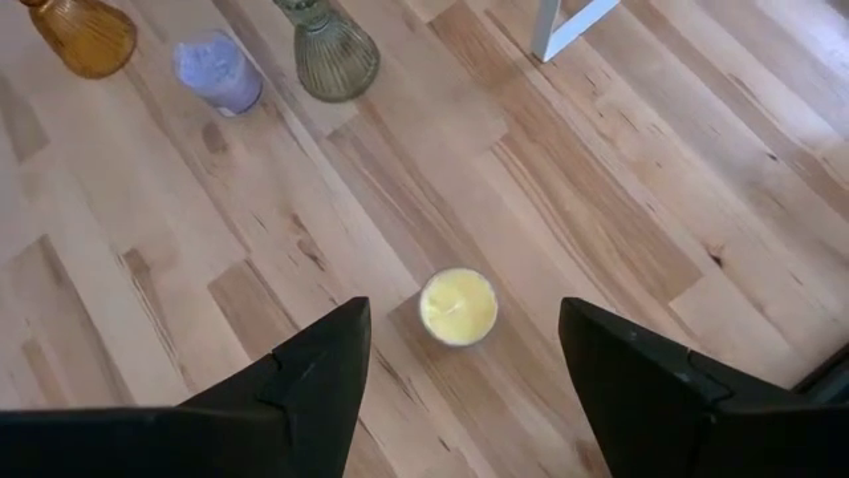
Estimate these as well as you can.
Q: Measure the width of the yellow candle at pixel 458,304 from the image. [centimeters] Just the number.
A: 5
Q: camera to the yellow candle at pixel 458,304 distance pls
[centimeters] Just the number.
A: 28
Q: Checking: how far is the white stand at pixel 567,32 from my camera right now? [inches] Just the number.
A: 14
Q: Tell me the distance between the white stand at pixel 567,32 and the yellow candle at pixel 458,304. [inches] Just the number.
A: 9
